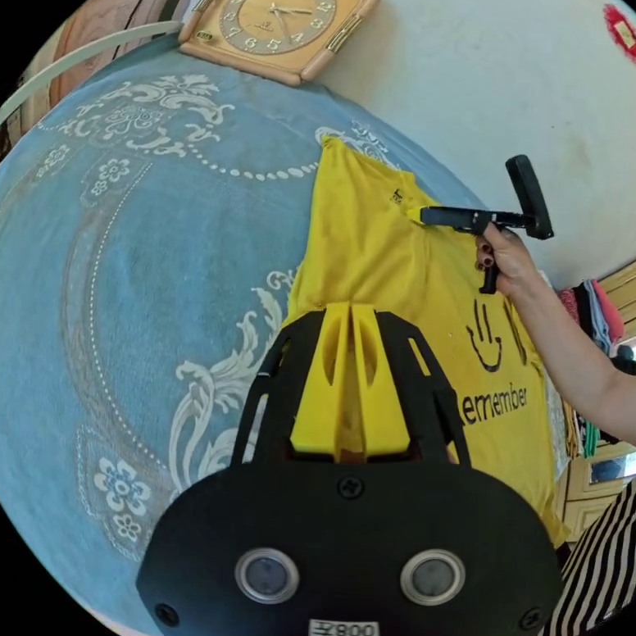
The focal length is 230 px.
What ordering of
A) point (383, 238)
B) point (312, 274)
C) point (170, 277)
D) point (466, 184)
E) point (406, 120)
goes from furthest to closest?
point (466, 184), point (406, 120), point (383, 238), point (312, 274), point (170, 277)

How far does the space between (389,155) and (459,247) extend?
0.31 meters

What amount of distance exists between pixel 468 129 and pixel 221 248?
38.06 inches

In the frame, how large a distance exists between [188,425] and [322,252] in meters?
0.21

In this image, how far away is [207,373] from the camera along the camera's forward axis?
0.18 meters

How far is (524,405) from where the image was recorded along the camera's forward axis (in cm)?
39.8

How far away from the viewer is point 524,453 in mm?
336

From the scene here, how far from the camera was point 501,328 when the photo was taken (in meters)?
0.45

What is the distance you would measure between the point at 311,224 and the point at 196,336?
18.2cm

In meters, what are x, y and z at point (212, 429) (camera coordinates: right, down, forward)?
(-0.087, 0.088, 0.165)

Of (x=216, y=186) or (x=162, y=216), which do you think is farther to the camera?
(x=216, y=186)

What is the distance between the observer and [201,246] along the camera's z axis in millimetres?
215

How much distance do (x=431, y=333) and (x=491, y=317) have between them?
273mm

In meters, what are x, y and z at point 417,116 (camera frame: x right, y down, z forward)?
(0.335, -0.742, 0.589)

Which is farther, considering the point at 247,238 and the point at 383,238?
the point at 383,238

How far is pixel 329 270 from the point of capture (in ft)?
0.81

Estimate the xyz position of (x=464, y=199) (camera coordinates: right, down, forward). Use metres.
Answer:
(0.523, -0.439, 0.661)

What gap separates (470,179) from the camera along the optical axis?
0.74 m

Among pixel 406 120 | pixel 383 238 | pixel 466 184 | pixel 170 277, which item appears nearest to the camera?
pixel 170 277

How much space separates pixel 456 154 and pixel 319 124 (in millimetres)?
646

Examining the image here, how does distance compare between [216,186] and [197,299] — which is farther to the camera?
[216,186]

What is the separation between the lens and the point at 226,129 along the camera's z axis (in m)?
0.29

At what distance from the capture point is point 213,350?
0.622 ft
